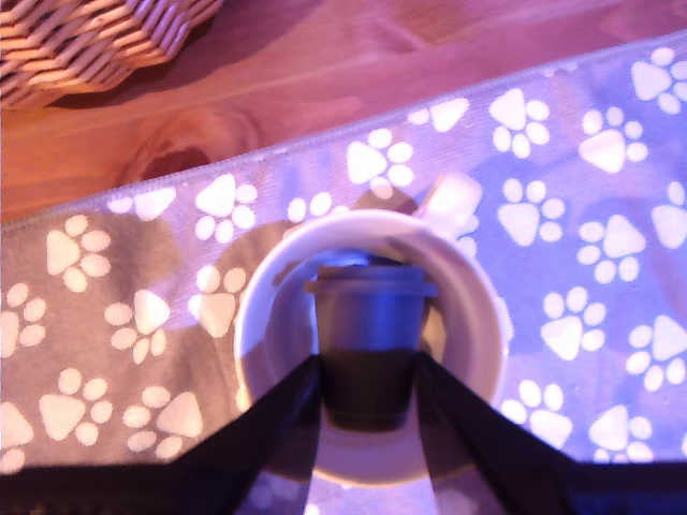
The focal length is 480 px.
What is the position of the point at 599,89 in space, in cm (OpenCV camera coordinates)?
(12.0, -8.2, 23.1)

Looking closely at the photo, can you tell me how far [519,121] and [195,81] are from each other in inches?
6.04

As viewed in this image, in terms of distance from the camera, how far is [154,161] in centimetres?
22.6

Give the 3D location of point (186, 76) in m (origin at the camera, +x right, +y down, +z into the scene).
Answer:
(-0.076, -0.088, 0.230)

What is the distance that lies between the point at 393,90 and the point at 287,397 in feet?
0.572

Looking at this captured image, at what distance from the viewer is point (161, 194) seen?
0.219 metres

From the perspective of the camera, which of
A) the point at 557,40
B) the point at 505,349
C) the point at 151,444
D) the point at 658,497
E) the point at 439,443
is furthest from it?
the point at 557,40

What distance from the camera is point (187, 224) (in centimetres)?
21.9

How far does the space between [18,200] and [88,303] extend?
6.0 cm

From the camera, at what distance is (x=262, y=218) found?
218mm

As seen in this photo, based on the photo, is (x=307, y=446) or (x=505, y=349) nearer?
(x=307, y=446)

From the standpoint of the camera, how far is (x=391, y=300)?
4.54 inches

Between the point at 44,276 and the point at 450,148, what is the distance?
0.192 metres

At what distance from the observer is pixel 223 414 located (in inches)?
8.47

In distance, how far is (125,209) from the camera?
0.216 metres

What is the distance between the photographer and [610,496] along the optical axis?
54 millimetres

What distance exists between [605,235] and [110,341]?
23.0 cm

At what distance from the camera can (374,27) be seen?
23.5cm

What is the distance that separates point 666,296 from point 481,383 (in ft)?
0.426

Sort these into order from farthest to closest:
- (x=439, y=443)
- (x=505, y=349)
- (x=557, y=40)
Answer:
(x=557, y=40) → (x=505, y=349) → (x=439, y=443)

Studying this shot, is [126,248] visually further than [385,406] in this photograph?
Yes

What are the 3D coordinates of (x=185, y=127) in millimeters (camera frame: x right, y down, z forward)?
(-76, -63, 228)

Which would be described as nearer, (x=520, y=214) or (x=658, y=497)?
(x=658, y=497)
